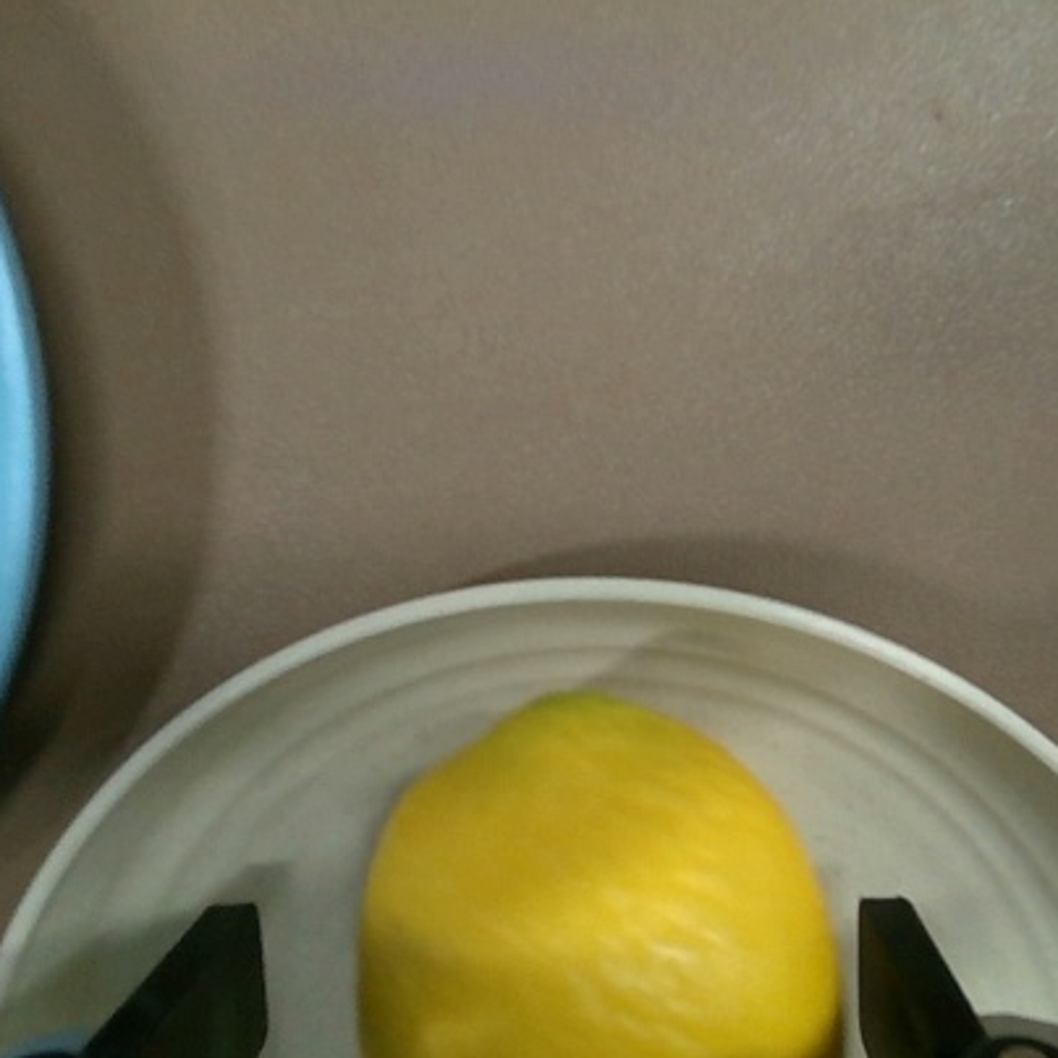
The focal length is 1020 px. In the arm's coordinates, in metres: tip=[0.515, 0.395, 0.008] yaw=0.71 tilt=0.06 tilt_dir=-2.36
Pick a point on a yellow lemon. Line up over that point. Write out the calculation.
Yellow lemon: at (603, 936)
Going straight down, the gripper lands at: (563, 915)
Offset right in the image: about 0.010 m
Offset up in the image: about 0.014 m (measured in the arm's xy plane; from this camera angle, the point appears below the landing spot)
Image right, in the arm's axes = (cos(yaw), sin(yaw)) = (cos(0.71), sin(0.71)) = (0.758, 0.652)
Image up, in the arm's axes = (-sin(yaw), cos(yaw)) = (-0.652, 0.758)
Move = offset right * image right + offset up * image up = 0.010 * (0.758, 0.652) + 0.014 * (-0.652, 0.758) = (-0.002, 0.017) m
Target = tip + move = (0.515, 0.395) + (-0.002, 0.017) = (0.513, 0.412) m
Length of the move = sqrt((-0.002)^2 + 0.017^2) = 0.017 m
Lined up to begin with (within 0.02 m)? 0.017 < 0.02, so yes
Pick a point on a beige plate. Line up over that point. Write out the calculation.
Beige plate: at (1017, 781)
Going straight down, the gripper lands at: (563, 915)
Offset right in the image: about 0.071 m
Offset up in the image: about 0.024 m
Image right, in the arm's axes = (cos(yaw), sin(yaw)) = (cos(0.71), sin(0.71)) = (0.758, 0.652)
Image up, in the arm's axes = (-sin(yaw), cos(yaw)) = (-0.652, 0.758)
Move = offset right * image right + offset up * image up = 0.071 * (0.758, 0.652) + 0.024 * (-0.652, 0.758) = (0.038, 0.064) m
Target = tip + move = (0.515, 0.395) + (0.038, 0.064) = (0.553, 0.459) m
Length of the move = sqrt(0.038^2 + 0.064^2) = 0.074 m
Lined up to begin with (within 0.02 m)? 0.074 >= 0.02, so no
